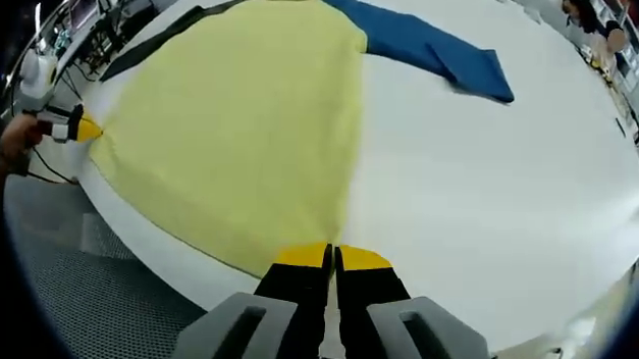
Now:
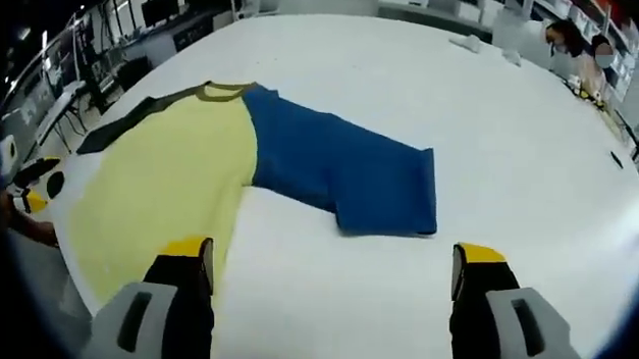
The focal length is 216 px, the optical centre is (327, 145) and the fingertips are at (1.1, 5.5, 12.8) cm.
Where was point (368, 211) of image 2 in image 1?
[469, 77]
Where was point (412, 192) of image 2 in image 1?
[490, 72]
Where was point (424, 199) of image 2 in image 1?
[499, 78]
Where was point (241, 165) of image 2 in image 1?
[351, 39]
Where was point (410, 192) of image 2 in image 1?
[489, 72]
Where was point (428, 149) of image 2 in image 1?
[490, 50]
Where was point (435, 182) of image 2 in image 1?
[502, 70]
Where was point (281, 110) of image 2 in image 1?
[365, 9]
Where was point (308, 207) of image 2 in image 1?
[422, 70]
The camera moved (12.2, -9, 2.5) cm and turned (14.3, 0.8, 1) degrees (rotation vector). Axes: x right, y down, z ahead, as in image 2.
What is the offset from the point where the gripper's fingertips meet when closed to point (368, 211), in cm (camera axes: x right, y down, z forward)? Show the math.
In image 1: (469, 77)
Lens distortion: too large to triangulate
Estimated depth ≈ 19.3 cm
Right of the camera ≈ 3.8 cm
Down from the camera ≈ 6.2 cm
Offset = (right, down, depth) - fingertips = (3.8, 6.2, 19.3) - (1.1, 5.5, 12.8) = (2.7, 0.7, 6.5) cm
Is that point where the fingertips would close? no
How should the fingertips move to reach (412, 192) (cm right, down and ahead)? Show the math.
In image 1: (490, 72)
Lens distortion: too large to triangulate
Estimated depth ≈ 20.6 cm
Right of the camera ≈ 8.6 cm
Down from the camera ≈ 4.8 cm
Offset = (right, down, depth) - fingertips = (8.6, 4.8, 20.6) - (1.1, 5.5, 12.8) = (7.5, -0.7, 7.8) cm
Is that point where the fingertips would close? no
